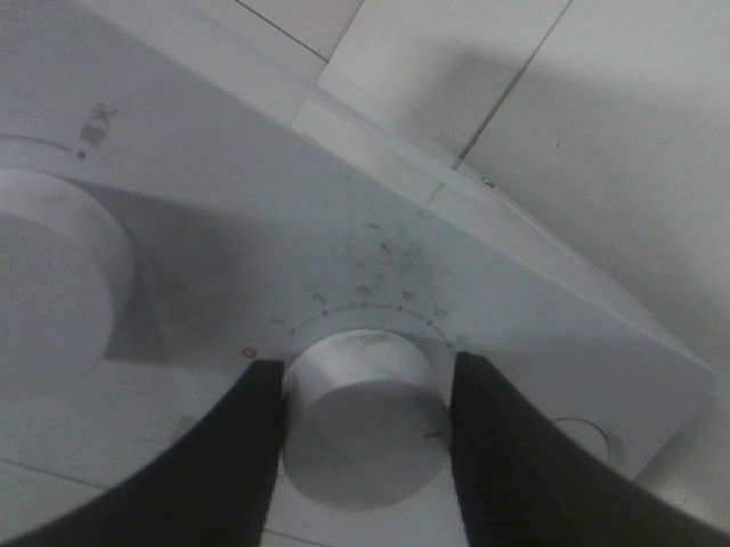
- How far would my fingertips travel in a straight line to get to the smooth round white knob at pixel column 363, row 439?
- ~1.0 cm
